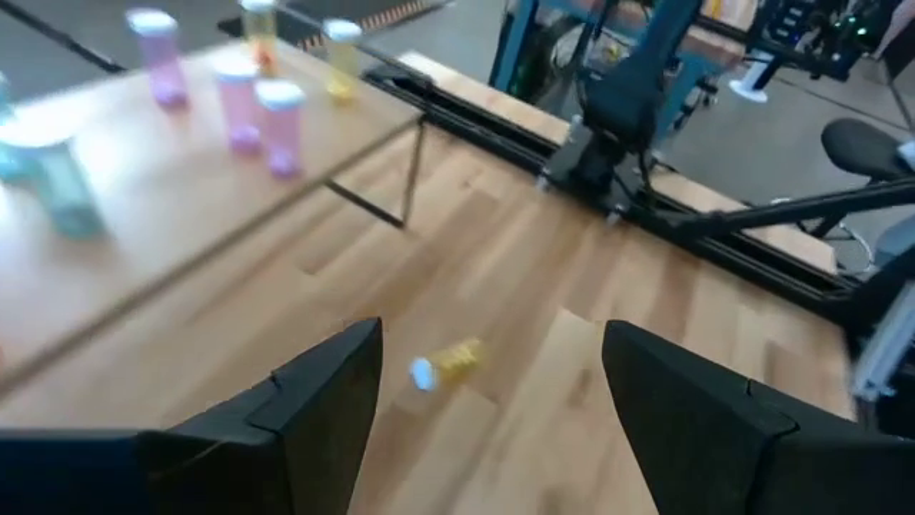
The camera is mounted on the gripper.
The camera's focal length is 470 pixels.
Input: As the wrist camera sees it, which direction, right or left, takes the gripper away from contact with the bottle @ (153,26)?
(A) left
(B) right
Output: B
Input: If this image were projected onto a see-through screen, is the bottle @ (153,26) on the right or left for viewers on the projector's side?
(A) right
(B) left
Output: B
